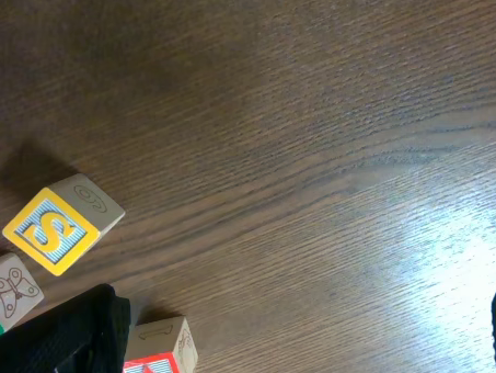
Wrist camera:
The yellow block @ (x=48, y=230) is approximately 3 centimeters in width.
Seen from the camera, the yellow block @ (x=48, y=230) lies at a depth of 15 centimeters.
